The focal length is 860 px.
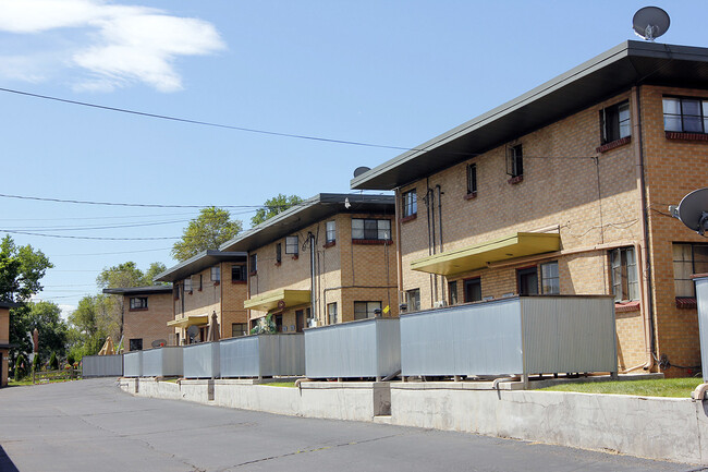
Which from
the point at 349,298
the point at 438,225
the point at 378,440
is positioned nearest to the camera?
the point at 378,440

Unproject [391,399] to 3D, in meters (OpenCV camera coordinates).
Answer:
(0.78, 3.37, 17.69)

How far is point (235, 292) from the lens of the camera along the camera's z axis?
1709 inches

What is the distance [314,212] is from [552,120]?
12.4 metres

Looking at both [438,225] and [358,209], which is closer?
[438,225]

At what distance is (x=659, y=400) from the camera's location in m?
10.8

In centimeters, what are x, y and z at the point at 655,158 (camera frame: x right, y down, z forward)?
(568, -146, 1617)

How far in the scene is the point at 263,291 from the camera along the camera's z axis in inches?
1457

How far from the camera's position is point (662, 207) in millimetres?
16141

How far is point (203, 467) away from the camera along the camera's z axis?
13.6m

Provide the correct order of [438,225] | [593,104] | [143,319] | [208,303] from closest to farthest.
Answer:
1. [593,104]
2. [438,225]
3. [208,303]
4. [143,319]

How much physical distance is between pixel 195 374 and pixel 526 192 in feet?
55.8

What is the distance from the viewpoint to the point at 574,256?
18.2m

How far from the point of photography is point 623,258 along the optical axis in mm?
16891

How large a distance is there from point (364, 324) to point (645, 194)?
6.93m

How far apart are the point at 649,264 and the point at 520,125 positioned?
493 cm

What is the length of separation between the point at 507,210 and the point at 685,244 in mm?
5021

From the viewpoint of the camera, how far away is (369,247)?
29.4 meters

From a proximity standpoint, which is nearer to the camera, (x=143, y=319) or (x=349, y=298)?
(x=349, y=298)

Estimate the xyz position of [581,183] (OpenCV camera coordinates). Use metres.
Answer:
(4.78, -1.10, 18.02)

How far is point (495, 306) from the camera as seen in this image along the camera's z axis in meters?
14.9

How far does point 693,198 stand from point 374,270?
58.0ft

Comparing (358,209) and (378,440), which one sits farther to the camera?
(358,209)
